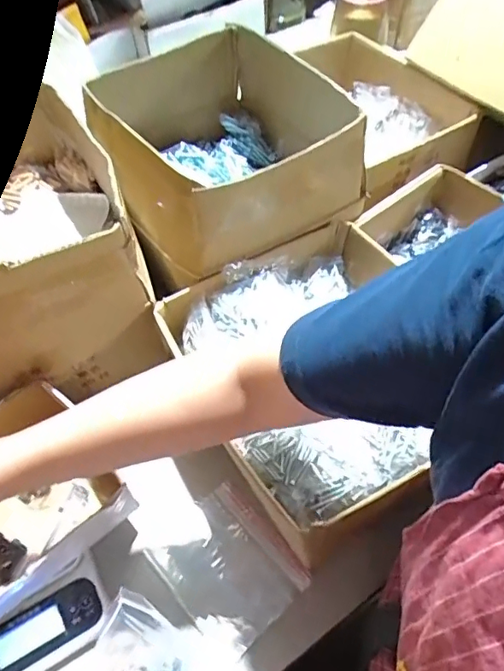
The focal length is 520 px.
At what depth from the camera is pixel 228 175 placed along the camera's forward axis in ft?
2.690

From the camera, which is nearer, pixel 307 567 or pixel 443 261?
pixel 443 261

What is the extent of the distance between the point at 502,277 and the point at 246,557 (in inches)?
16.54

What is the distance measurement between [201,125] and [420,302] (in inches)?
25.87

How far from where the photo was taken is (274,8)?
1.304m

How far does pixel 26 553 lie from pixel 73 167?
1.577 ft

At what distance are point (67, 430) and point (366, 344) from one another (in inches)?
9.56

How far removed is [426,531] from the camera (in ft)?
0.928

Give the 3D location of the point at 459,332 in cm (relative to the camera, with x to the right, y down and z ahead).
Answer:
(10.0, -0.1, 25.0)

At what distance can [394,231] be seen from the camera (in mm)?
795

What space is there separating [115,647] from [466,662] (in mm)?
367

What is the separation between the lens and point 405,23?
1267 millimetres

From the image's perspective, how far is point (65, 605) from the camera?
0.497m

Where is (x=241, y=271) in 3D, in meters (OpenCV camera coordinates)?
(-0.012, -0.074, 0.608)

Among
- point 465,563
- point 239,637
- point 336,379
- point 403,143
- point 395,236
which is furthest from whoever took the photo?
point 403,143

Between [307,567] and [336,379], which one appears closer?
[336,379]

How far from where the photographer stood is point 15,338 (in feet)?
1.763

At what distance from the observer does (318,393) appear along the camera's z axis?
32.8 centimetres

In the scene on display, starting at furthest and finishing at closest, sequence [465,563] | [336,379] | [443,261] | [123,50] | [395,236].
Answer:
[123,50], [395,236], [336,379], [443,261], [465,563]

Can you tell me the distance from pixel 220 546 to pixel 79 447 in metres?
0.222

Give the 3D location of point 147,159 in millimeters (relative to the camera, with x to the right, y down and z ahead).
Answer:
(-116, -196, 576)

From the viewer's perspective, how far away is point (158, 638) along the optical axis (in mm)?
489

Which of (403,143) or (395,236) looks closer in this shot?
(395,236)
